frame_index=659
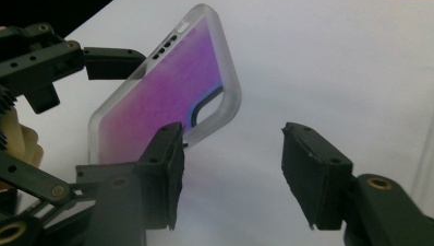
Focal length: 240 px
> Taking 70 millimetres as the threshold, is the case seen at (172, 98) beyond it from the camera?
yes
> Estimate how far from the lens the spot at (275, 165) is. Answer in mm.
208 millimetres
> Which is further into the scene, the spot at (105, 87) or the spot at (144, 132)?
the spot at (105, 87)
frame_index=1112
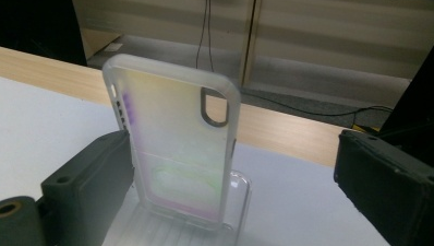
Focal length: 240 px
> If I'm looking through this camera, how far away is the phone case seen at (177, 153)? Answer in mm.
158 millimetres
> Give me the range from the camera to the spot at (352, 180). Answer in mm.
88 millimetres
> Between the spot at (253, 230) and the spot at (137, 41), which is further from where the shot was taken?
the spot at (137, 41)
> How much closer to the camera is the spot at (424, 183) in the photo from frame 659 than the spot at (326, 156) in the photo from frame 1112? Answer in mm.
129 millimetres
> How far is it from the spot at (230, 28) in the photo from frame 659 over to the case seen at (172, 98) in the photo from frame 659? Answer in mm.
234 millimetres
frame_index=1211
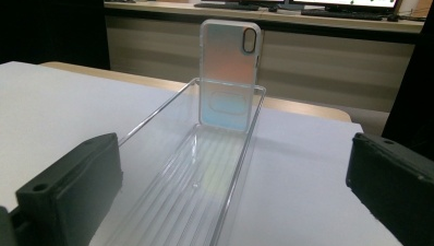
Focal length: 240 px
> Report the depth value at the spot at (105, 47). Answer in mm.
1344 millimetres
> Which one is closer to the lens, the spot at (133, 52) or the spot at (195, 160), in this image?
the spot at (195, 160)
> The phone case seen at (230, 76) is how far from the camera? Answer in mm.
310 millimetres
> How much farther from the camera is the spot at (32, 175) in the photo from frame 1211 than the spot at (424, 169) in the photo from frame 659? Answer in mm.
70 millimetres
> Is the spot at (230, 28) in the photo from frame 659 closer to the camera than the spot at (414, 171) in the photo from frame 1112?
no
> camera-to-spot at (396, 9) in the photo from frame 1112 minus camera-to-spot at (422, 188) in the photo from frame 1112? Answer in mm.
1011 millimetres
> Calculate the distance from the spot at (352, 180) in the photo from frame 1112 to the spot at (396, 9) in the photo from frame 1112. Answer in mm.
1345 millimetres
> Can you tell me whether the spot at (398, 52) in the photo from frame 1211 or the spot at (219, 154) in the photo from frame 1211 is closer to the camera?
the spot at (219, 154) in the photo from frame 1211
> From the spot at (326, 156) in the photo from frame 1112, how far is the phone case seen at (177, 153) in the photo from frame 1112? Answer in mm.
222 millimetres
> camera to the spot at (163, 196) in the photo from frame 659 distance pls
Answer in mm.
71 millimetres
